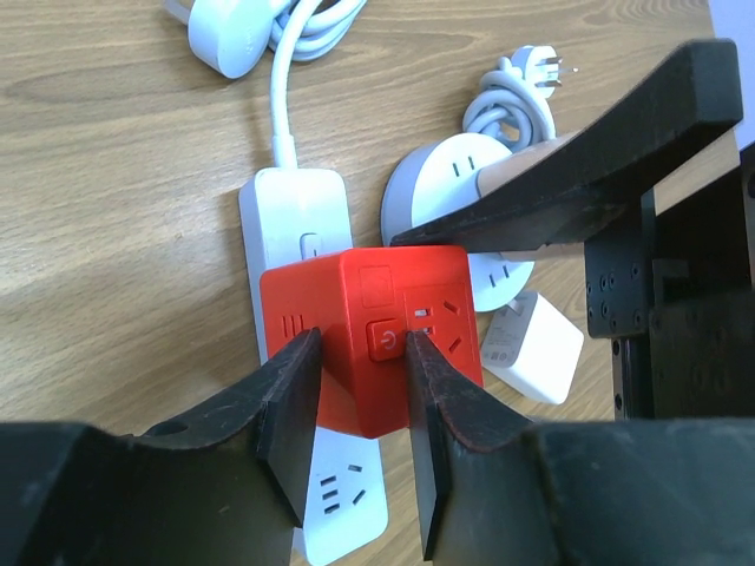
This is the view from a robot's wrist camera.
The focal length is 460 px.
Moving the white power strip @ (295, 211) over to the round white adapter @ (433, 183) requires a horizontal shift in the frame to the right.
Against the red cube socket, in depth from the camera, the round white adapter is farther.
In image terms, the vertical direction the red cube socket must move to reach the round white adapter is up.
